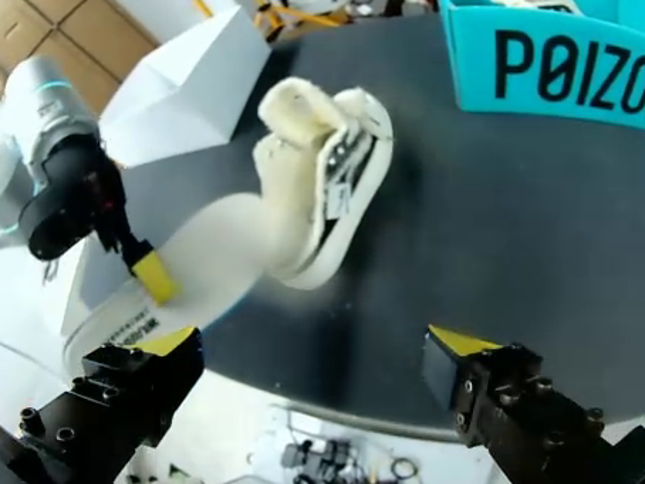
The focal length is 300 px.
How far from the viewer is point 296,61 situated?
1.735 feet

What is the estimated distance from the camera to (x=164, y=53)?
1.987 feet

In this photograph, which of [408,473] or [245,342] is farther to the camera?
[408,473]

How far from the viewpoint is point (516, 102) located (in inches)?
11.50

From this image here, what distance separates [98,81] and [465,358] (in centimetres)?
166.2

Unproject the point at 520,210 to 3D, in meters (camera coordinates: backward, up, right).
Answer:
(-0.271, 0.031, 0.213)

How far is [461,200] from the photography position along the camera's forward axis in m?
0.303

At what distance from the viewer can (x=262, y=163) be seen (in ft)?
1.004

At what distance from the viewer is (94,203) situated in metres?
0.202

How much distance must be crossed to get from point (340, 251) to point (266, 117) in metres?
0.159

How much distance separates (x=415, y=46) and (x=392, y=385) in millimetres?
513

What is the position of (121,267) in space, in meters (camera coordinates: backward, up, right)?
(-0.497, -0.055, -0.395)

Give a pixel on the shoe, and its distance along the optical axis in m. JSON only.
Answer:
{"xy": [323, 169], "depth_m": 0.266}

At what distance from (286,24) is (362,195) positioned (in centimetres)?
237.5

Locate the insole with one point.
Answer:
(222, 244)

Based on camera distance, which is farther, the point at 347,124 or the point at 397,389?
the point at 347,124

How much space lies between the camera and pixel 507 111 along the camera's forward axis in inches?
12.27

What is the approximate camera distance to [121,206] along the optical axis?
221 mm

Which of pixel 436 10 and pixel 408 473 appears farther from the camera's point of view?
pixel 436 10
